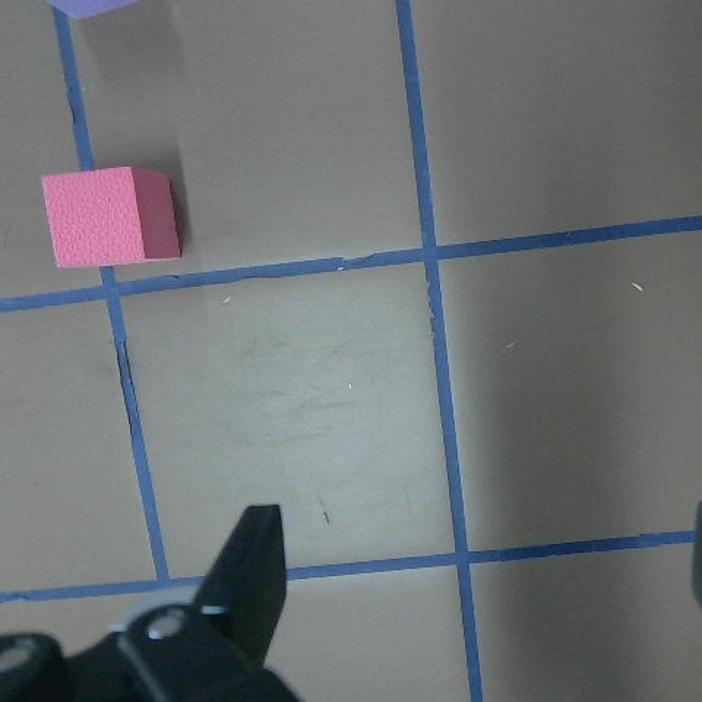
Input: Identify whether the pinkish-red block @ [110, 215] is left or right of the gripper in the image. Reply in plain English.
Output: Left, no doubt.
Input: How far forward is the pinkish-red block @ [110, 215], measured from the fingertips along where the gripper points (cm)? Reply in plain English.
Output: 30 cm or so.
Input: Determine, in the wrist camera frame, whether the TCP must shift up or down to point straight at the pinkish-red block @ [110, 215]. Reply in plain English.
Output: Nudge it up.
